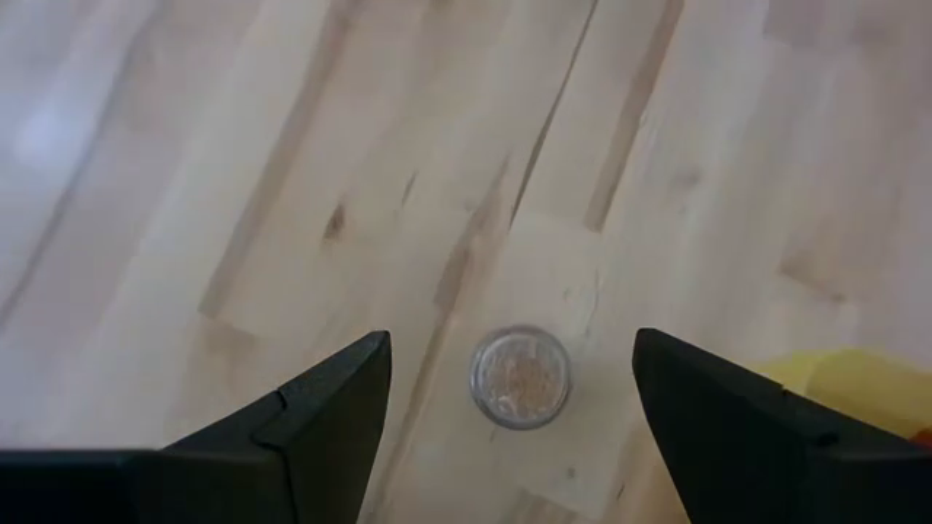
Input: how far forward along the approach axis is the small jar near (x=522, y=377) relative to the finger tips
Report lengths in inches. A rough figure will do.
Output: Roughly 2 in.
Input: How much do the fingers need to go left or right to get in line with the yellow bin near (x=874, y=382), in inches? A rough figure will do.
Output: 5 in right.
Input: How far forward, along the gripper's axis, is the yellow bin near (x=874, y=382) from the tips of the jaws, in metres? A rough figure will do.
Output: Roughly 0.04 m.
